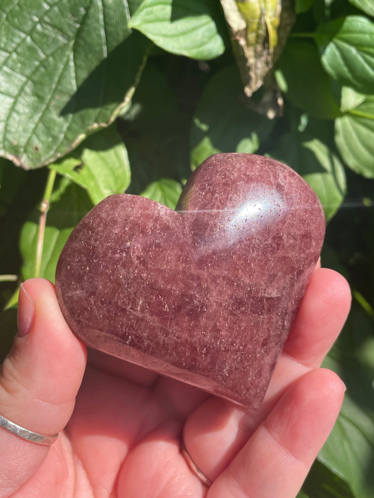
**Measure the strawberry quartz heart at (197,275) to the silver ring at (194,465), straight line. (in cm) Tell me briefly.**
About 6.5 cm apart.

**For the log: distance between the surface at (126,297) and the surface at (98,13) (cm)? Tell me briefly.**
Close to 8.1 cm.

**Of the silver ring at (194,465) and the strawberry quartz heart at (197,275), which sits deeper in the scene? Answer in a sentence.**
I think the silver ring.

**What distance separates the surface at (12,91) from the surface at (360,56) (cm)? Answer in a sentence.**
My estimate is 9.9 cm.

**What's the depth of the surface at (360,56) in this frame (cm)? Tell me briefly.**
Roughly 17.3 cm from the viewpoint.

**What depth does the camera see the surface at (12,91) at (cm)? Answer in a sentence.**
I'd estimate 17.2 cm.

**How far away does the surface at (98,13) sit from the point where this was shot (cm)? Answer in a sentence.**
The camera is 17.2 cm from the surface at (98,13).

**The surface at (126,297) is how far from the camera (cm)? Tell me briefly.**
Maybe 15.3 cm.

